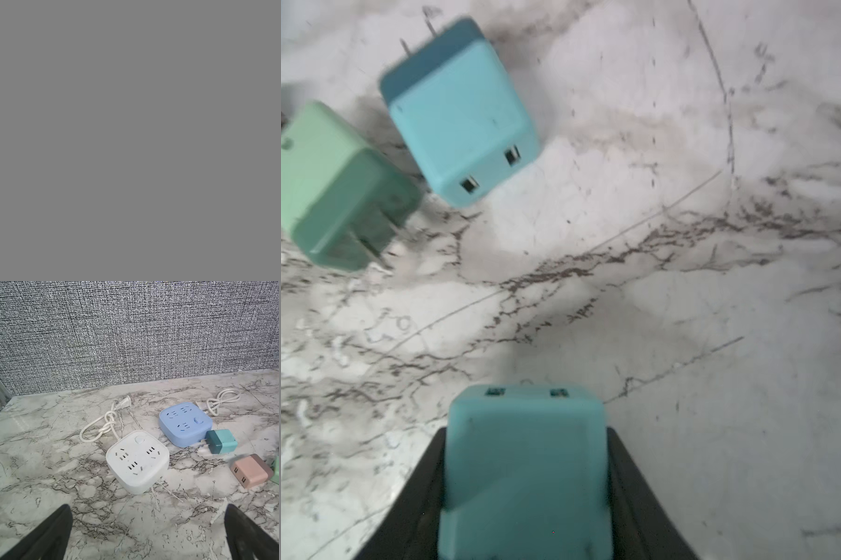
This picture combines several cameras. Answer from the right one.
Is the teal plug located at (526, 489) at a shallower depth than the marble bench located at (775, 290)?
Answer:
Yes
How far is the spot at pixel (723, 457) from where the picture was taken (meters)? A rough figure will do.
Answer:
Looks like 0.11 meters.
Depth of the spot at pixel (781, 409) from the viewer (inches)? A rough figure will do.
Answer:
It's roughly 4 inches from the lens.
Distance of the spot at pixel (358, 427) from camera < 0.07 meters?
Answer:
No
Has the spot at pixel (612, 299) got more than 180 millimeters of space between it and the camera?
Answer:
No
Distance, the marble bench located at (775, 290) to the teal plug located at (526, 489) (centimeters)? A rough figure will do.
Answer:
Best guess: 10 centimeters.
